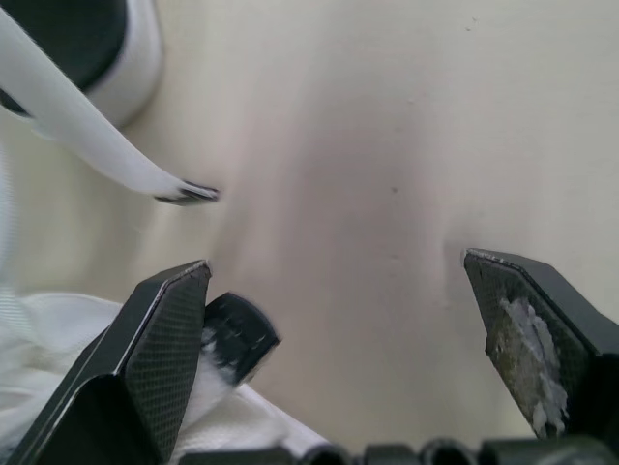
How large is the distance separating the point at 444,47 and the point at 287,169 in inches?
2.48

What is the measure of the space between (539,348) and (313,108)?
94mm

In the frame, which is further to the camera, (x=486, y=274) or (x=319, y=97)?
(x=319, y=97)

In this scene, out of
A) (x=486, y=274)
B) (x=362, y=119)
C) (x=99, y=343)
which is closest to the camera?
(x=99, y=343)

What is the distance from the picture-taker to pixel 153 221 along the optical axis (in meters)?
0.121

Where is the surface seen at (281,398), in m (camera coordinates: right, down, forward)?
(-0.008, 0.042, 0.098)

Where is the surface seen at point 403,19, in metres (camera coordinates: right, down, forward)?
(0.030, -0.072, 0.123)

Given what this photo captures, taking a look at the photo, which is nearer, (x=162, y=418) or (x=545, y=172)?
(x=162, y=418)

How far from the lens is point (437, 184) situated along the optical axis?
0.113 meters

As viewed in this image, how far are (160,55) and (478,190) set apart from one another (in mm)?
122

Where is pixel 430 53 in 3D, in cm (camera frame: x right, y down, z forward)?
(3.8, -5.9, 11.9)

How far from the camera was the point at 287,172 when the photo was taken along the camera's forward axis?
0.123 metres

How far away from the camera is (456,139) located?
0.374ft

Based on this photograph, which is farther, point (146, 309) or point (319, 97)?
point (319, 97)

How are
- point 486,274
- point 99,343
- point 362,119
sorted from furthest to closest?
point 362,119 → point 486,274 → point 99,343

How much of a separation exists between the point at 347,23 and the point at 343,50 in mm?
10

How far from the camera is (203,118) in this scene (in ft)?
0.439

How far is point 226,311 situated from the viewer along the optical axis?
0.319 ft

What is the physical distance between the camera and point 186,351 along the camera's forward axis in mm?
81

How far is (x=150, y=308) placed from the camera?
0.070 meters

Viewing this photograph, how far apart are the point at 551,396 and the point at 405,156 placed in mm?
74

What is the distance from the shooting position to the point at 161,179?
11.3 cm

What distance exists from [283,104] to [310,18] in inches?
1.29
